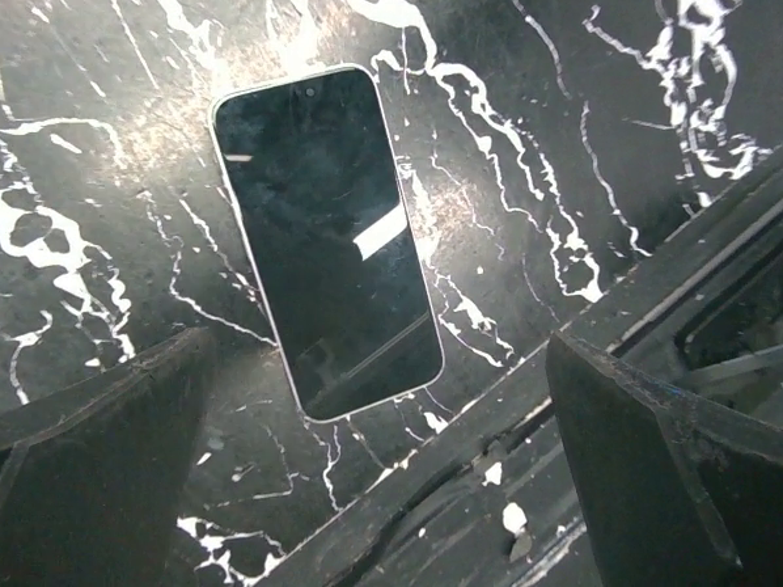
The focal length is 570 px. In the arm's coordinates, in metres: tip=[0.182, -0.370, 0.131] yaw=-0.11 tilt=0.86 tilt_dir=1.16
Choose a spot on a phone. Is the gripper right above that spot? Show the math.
Phone: at (299, 131)
Going straight down, the gripper lands at: (305, 302)
Error right in the image ≈ -0.005 m
Error up in the image ≈ 0.072 m
Image right, in the arm's axes = (cos(yaw), sin(yaw)) = (cos(-0.11), sin(-0.11)) = (0.994, -0.110)
Image up, in the arm's axes = (-sin(yaw), cos(yaw)) = (0.110, 0.994)
Move = error right * image right + error up * image up = -0.005 * (0.994, -0.110) + 0.072 * (0.110, 0.994) = (0.003, 0.072) m
Target = tip + move = (0.182, -0.370) + (0.003, 0.072) = (0.185, -0.298) m
Length of the move = sqrt(0.003^2 + 0.072^2) = 0.072 m
Lined up (within 0.02 m)? 0.072 >= 0.02, so no
